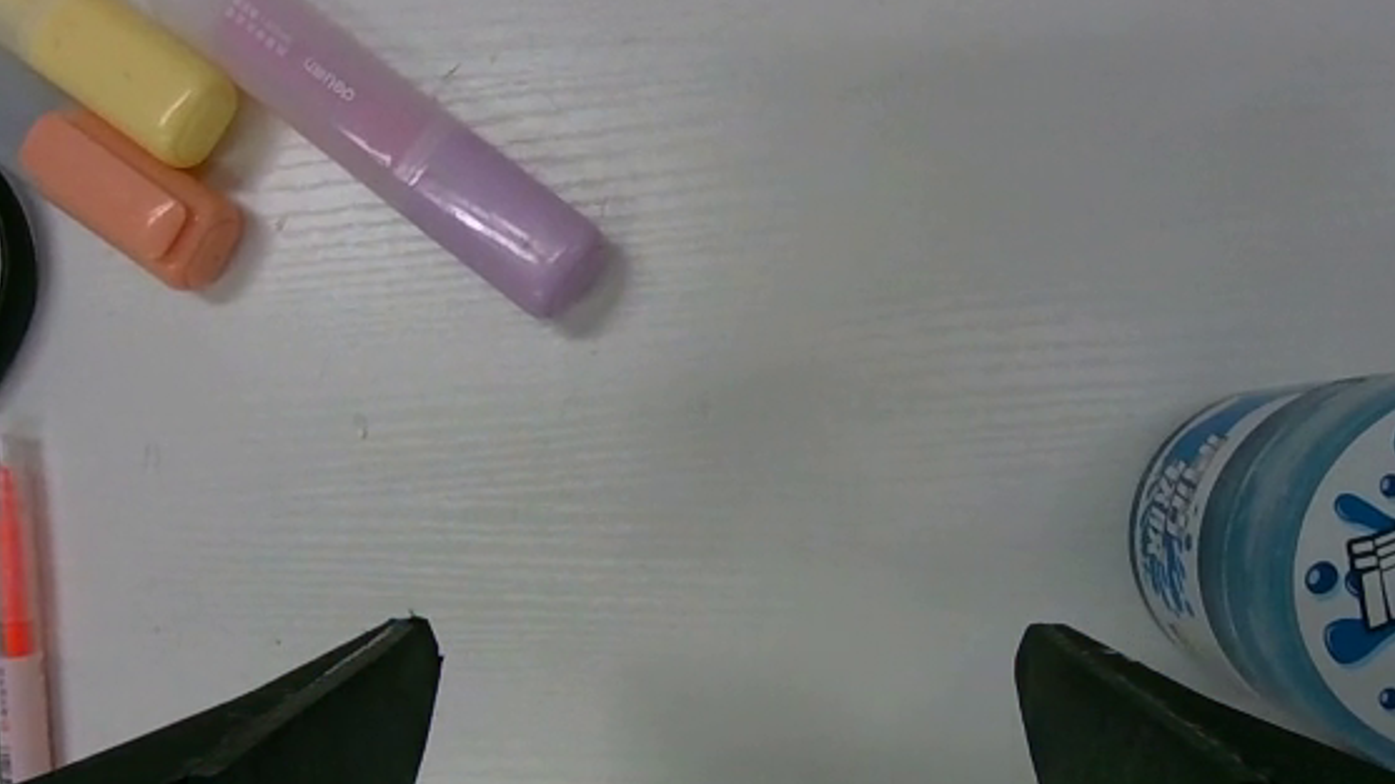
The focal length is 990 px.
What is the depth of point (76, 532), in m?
0.238
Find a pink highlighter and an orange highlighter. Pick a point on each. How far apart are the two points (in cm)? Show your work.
Pink highlighter: at (396, 141), depth ~ 20.9 cm
Orange highlighter: at (141, 204), depth ~ 21.4 cm
Difference across the image ~ 5.9 cm
Depth difference = 21.4 - 20.9 = 0.5 cm
Total distance = sqrt(difference across the image**2 + depth difference**2) = sqrt(5.9**2 + 0.5**2) = 5.9 cm
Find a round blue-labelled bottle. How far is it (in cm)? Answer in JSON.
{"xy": [1333, 534], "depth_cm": 14.7}
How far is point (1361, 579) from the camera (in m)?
0.147
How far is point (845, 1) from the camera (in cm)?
21.4
